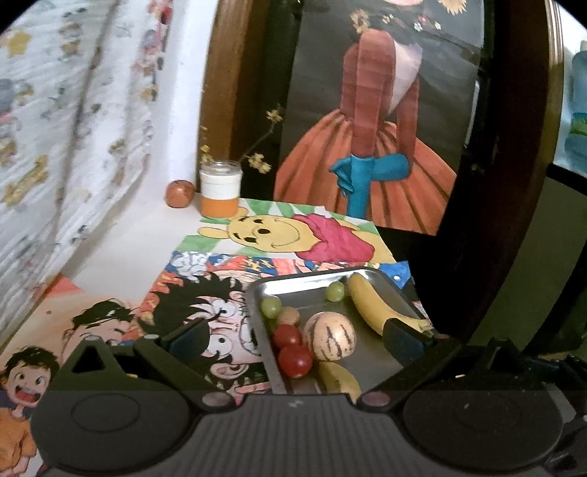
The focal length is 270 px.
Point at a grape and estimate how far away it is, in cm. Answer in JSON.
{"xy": [272, 303], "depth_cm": 30.4}
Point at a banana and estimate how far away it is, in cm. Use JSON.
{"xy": [339, 381], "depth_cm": 21.2}
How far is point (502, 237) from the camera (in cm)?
67.7
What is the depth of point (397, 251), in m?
0.936
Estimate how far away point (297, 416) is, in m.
0.054
